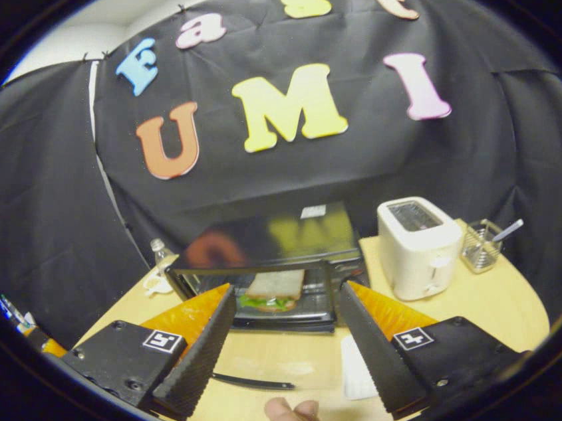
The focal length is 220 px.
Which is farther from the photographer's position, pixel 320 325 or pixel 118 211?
pixel 118 211

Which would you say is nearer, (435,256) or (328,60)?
(435,256)

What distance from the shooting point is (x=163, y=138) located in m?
0.669

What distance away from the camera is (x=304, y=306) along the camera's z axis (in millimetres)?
372

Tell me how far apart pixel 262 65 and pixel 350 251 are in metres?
0.710

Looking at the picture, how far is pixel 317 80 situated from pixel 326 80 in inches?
1.15

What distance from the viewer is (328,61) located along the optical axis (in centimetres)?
53.5

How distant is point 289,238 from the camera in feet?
1.209

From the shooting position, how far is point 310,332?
339 millimetres

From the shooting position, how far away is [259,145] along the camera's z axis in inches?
26.64

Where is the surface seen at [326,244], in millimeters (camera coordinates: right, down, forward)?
(69, 59, 318)

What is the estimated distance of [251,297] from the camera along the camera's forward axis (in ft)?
1.323

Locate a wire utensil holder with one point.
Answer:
[479,246]

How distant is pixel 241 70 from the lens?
578mm

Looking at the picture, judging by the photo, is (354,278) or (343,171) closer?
(354,278)

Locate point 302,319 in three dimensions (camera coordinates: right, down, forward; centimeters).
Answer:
(3.9, 22.6, 34.2)

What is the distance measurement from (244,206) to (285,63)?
0.600m

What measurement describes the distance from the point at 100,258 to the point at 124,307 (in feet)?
1.476
